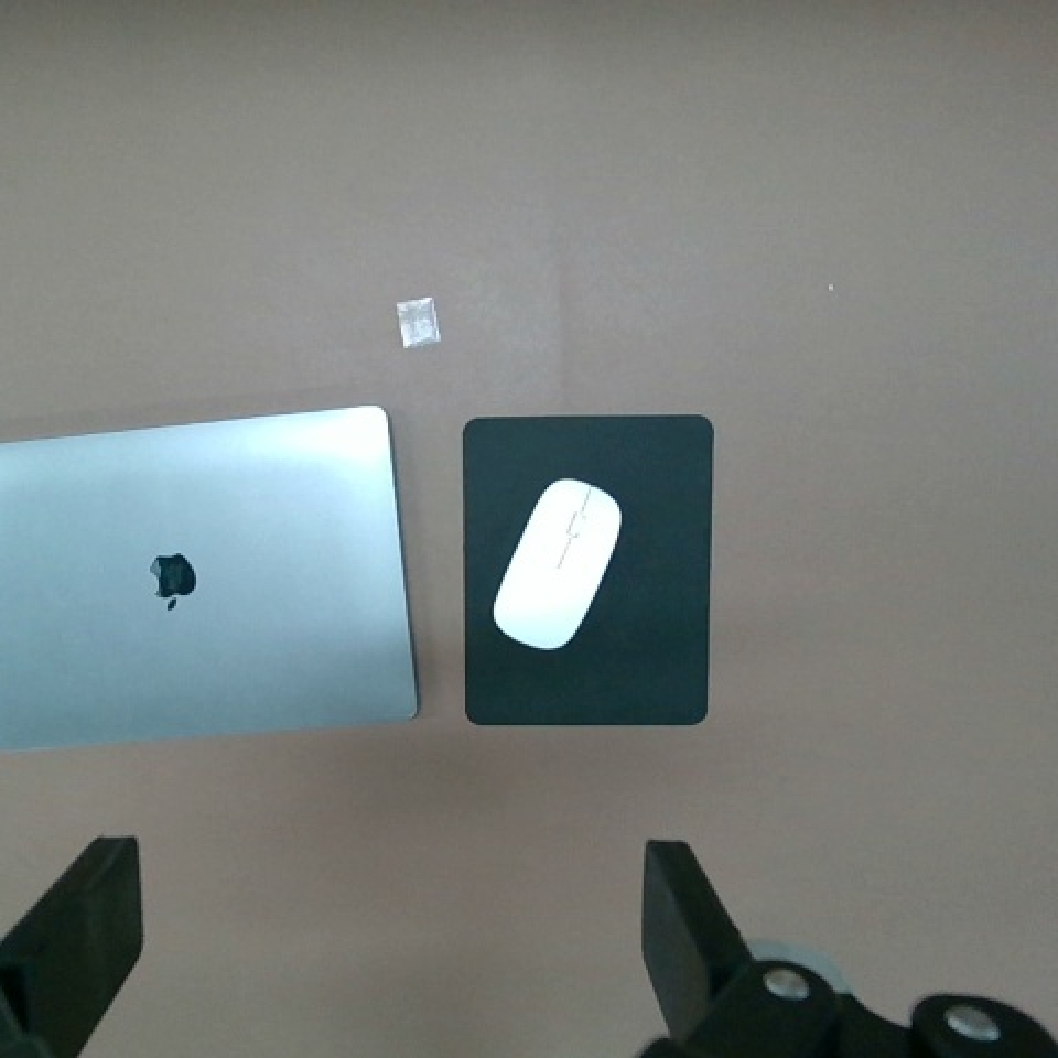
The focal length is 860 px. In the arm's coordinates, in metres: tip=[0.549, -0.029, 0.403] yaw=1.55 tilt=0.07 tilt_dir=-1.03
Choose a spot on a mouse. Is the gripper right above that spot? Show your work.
Mouse: pixel (560, 560)
Spot straight below the gripper: (469, 555)
Error right in the picture ≈ 0.060 m
Error up in the picture ≈ -0.005 m
Picture right, in the arm's axes = (cos(yaw), sin(yaw)) = (cos(1.55), sin(1.55)) = (0.021, 1.000)
Picture up, in the arm's axes = (-sin(yaw), cos(yaw)) = (-1.000, 0.021)
Move = error right · picture right + error up · picture up = 0.060 · (0.021, 1.000) + (-0.005) · (-1.000, 0.021) = (0.006, 0.060) m
Target = tip + move = (0.549, -0.029) + (0.006, 0.060) = (0.555, 0.031) m
Distance to move = √(0.006² + 0.060²) = 0.060 m
Lined up (within 0.02 m)? 0.060 ≥ 0.02, so no
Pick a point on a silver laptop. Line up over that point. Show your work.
Silver laptop: pixel (173, 583)
Spot straight below the gripper: (469, 555)
Error right in the picture ≈ -0.197 m
Error up in the picture ≈ -0.016 m
Picture right, in the arm's axes = (cos(yaw), sin(yaw)) = (cos(1.55), sin(1.55)) = (0.021, 1.000)
Picture up, in the arm's axes = (-sin(yaw), cos(yaw)) = (-1.000, 0.021)
Move = error right · picture right + error up · picture up = -0.197 · (0.021, 1.000) + (-0.016) · (-1.000, 0.021) = (0.012, -0.197) m
Target = tip + move = (0.549, -0.029) + (0.012, -0.197) = (0.561, -0.226) m
Distance to move = √(0.012² + (-0.197)²) = 0.197 m
Already lined up (within 0.02 m)? 0.197 ≥ 0.02, so no
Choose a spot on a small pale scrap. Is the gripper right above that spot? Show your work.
Small pale scrap: pixel (413, 314)
Spot straight below the gripper: (469, 555)
Error right in the picture ≈ -0.034 m
Error up in the picture ≈ 0.157 m
Picture right, in the arm's axes = (cos(yaw), sin(yaw)) = (cos(1.55), sin(1.55)) = (0.021, 1.000)
Picture up, in the arm's axes = (-sin(yaw), cos(yaw)) = (-1.000, 0.021)
Move = error right · picture right + error up · picture up = -0.034 · (0.021, 1.000) + 0.157 · (-1.000, 0.021) = (-0.158, -0.031) m
Target = tip + move = (0.549, -0.029) + (-0.158, -0.031) = (0.391, -0.060) m
Distance to move = √((-0.158)² + (-0.031)²) = 0.161 m
Lined up (within 0.02 m)? 0.161 ≥ 0.02, so no
